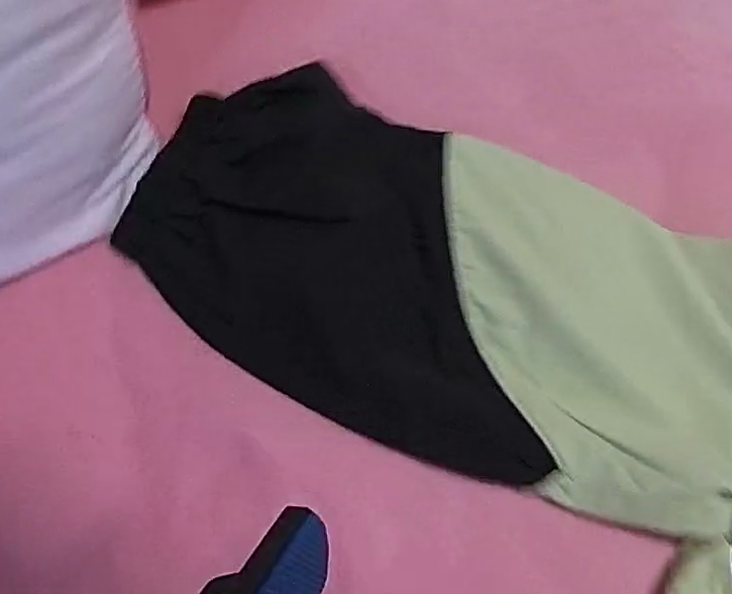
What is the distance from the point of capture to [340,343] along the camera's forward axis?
12.21 inches

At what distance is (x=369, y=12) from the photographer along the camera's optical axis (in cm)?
43.0

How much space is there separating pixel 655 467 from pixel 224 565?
0.772 ft

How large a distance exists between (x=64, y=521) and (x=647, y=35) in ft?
1.930

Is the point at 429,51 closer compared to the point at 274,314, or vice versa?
the point at 274,314

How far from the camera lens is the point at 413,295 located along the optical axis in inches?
12.65

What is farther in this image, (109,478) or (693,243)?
(693,243)

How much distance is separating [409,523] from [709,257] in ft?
0.902

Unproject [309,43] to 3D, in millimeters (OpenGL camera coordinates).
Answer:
(-48, 179, -407)

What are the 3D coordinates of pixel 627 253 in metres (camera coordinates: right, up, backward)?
(0.165, 0.030, -0.364)

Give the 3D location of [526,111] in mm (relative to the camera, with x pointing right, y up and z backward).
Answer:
(110, 136, -416)

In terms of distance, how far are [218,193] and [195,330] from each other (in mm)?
74

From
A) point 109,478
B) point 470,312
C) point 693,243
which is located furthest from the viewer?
point 693,243

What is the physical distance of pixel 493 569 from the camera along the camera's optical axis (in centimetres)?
28.3

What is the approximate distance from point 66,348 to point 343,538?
0.176 metres

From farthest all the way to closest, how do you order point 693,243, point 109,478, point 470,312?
point 693,243 → point 470,312 → point 109,478

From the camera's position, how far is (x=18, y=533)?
0.259 metres

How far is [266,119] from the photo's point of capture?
344 millimetres

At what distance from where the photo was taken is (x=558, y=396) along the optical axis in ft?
1.039

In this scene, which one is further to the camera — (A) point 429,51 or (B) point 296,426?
(A) point 429,51

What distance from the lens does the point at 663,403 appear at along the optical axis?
0.323 metres

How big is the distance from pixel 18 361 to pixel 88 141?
0.118 m

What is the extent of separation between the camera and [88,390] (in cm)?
29.3
